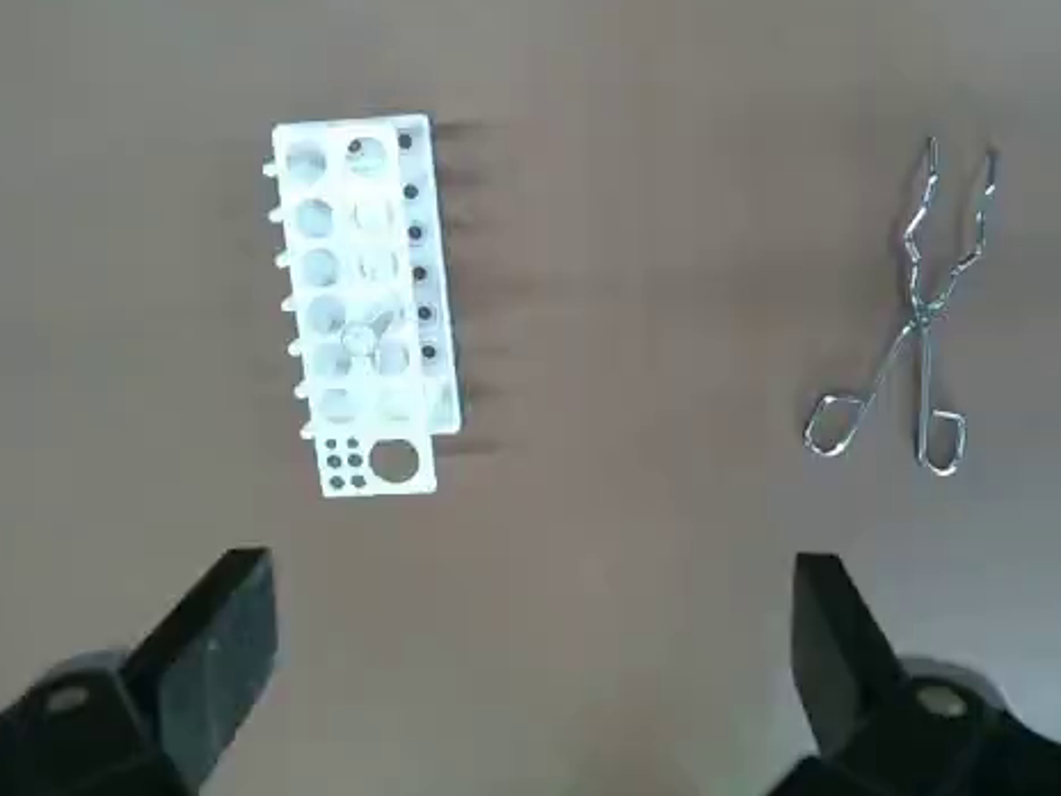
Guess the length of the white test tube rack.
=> roughly 225 millimeters
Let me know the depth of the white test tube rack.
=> roughly 513 millimeters
